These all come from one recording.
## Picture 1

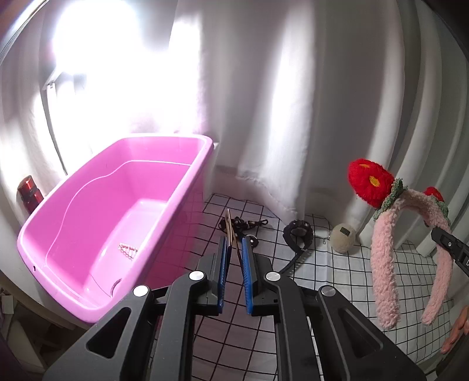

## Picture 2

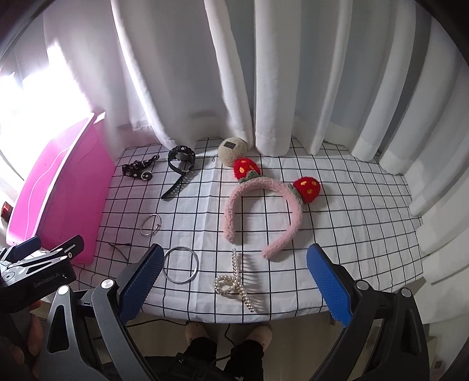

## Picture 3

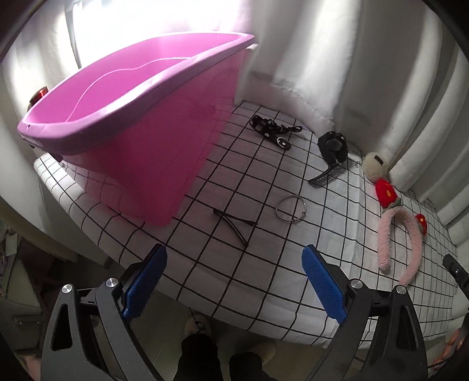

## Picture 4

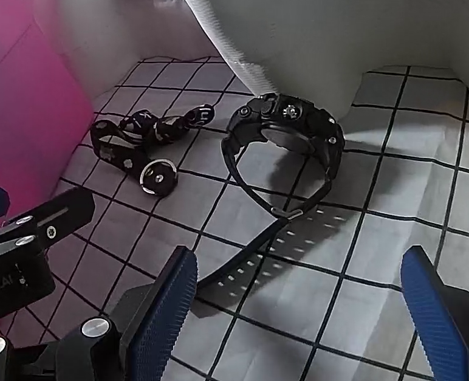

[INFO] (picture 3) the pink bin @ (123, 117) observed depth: 68 mm
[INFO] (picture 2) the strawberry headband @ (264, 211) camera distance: 357 mm
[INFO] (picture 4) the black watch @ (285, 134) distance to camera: 202 mm
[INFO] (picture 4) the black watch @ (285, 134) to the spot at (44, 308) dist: 235 mm
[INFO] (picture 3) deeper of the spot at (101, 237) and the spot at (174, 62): the spot at (174, 62)
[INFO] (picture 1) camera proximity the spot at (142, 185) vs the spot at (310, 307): the spot at (310, 307)
